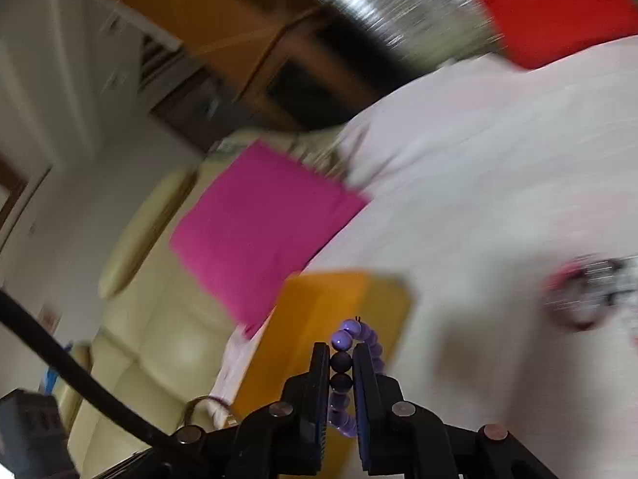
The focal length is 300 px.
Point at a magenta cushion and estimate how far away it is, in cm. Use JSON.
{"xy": [268, 212], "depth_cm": 61.9}
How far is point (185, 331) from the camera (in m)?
0.701
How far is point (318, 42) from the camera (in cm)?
74.1
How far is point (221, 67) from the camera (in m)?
0.903
